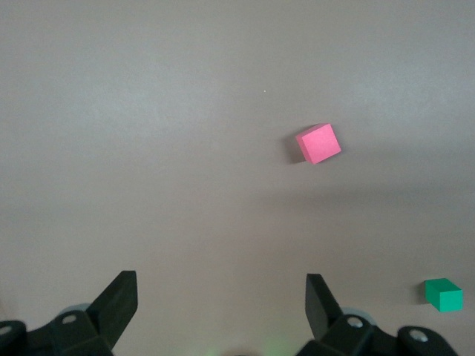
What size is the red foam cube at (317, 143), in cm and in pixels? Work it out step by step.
Actual size ≈ 6.6 cm
Edge pixels: (302, 150), (334, 136)
Size in pixels = √((334 - 302)² + (150 - 136)²) = 35 px
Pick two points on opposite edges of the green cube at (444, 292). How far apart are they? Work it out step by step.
Actual size ≈ 7.4 cm
Edge pixels: (444, 278), (444, 311)
Size in pixels = 311 - 278 = 33 px
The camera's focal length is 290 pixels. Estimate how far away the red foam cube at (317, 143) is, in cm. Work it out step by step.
Distance = focal length × actual size / size in pixels = 290 × 6.6 / 35 = 54.7 cm
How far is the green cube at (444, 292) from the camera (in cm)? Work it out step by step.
Distance = focal length × actual size / size in pixels = 290 × 7.4 / 33 = 65.0 cm
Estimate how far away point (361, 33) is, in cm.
56.5
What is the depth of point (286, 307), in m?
0.685
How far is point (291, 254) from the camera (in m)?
0.658
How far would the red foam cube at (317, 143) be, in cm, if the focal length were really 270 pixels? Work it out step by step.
Distance = focal length × actual size / size in pixels = 270 × 6.6 / 35 = 50.9 cm
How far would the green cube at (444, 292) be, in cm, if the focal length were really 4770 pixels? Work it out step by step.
Distance = focal length × actual size / size in pixels = 4770 × 7.4 / 33 = 1069.6 cm
